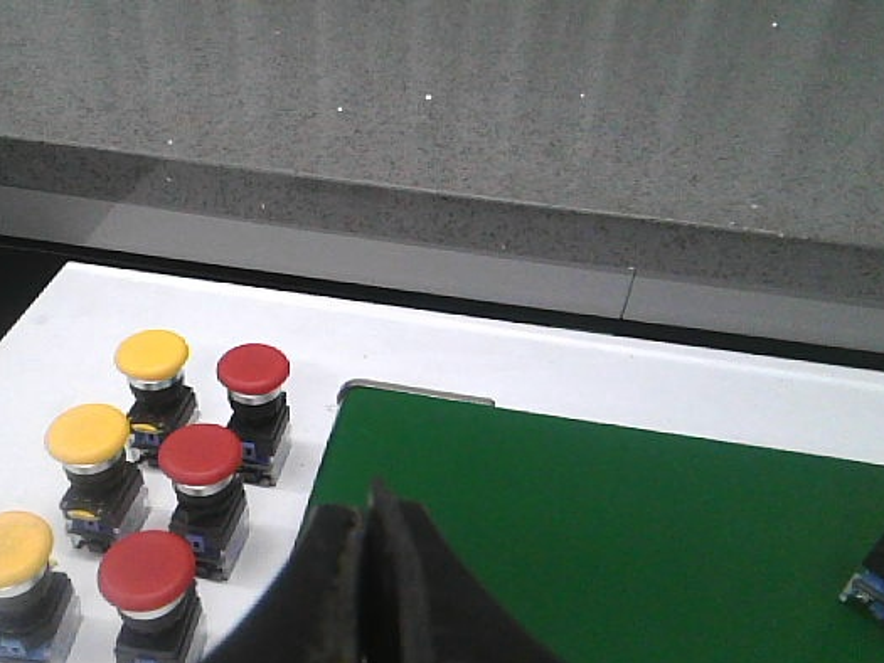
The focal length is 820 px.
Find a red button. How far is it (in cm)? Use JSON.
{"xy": [149, 567], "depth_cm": 33.8}
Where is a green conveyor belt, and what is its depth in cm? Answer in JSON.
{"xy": [679, 564], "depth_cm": 35.1}
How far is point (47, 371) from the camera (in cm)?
53.4
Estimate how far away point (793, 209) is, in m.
0.531
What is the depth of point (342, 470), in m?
0.386
